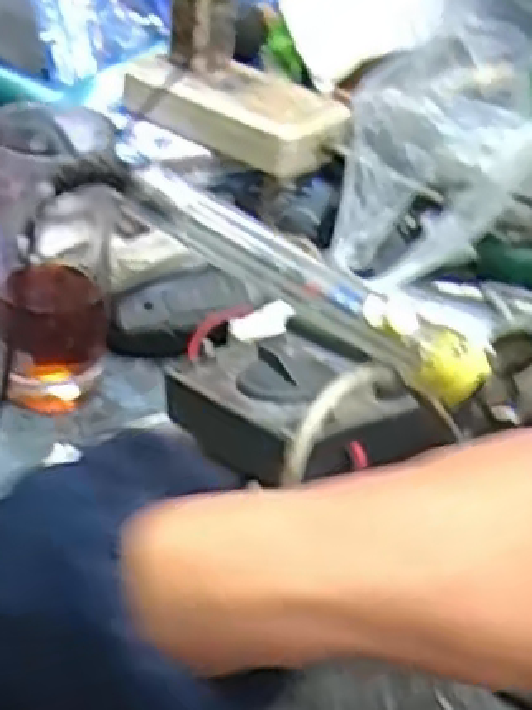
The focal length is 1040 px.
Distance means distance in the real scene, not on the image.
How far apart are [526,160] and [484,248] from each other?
0.10 m

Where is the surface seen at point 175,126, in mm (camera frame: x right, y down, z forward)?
(-58, -146, 667)

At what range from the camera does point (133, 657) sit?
0.28 meters

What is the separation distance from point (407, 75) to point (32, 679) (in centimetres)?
51.2

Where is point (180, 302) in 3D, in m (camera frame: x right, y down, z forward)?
(-0.050, -0.030, 0.605)

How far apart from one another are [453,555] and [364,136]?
37.2cm

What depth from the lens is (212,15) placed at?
2.204 feet

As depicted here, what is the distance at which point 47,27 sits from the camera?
2.763 ft

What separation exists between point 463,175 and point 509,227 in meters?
0.06

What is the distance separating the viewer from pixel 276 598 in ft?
0.92

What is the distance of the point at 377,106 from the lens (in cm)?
59.5

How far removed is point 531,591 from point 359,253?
1.058 ft

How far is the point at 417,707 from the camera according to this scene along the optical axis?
437 millimetres

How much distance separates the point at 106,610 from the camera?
28.2 cm

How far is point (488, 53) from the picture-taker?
675 mm

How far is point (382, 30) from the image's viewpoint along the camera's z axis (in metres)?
0.86

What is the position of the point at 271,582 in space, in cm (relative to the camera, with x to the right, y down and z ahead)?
(0.1, 6.2, 28.1)

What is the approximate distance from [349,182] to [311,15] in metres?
0.29
